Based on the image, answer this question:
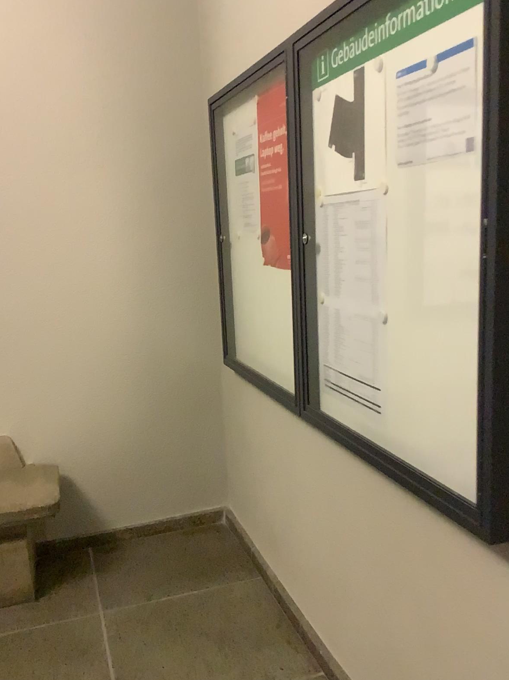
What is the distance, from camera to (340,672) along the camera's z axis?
2.13 meters

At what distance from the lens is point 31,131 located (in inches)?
117

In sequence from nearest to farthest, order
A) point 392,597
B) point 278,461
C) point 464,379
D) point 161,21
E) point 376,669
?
point 464,379
point 392,597
point 376,669
point 278,461
point 161,21

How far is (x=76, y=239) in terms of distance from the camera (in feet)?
10.2

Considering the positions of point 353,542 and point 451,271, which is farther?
point 353,542

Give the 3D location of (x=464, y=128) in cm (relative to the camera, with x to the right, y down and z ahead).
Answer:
(40, -40, 132)

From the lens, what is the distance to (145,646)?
2467 mm

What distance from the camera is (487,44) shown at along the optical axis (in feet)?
4.00

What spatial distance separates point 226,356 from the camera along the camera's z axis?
3.17m

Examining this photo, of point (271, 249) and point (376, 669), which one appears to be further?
point (271, 249)

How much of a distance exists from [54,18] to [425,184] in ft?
7.07

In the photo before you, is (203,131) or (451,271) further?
(203,131)

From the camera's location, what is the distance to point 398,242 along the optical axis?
5.25ft

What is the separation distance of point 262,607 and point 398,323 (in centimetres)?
154

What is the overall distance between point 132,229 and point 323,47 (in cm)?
153

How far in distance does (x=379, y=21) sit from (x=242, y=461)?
2023 mm

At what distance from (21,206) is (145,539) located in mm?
1642

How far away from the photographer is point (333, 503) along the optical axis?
214 cm

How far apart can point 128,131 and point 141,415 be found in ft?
4.28

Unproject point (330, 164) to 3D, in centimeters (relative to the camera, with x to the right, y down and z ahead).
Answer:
(21, -48, 189)

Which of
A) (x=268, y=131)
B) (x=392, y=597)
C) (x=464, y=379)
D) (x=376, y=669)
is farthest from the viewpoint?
(x=268, y=131)

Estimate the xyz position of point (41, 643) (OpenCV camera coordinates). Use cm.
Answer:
(-79, 112, 252)

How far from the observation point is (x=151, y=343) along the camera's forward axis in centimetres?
327
